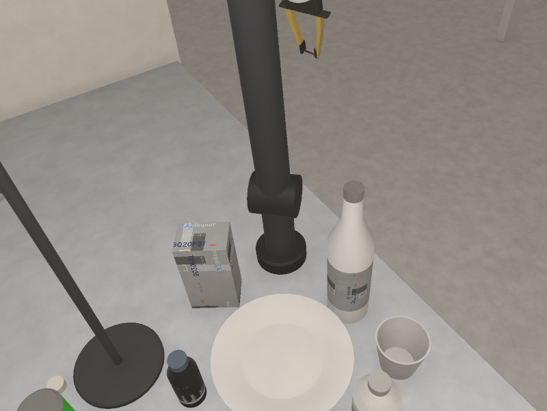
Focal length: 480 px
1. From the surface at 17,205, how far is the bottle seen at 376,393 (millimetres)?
around 502 mm
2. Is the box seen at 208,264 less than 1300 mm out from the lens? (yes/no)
yes
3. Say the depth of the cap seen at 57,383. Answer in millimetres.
around 810 mm
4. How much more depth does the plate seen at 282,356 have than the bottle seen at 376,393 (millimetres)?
around 202 mm
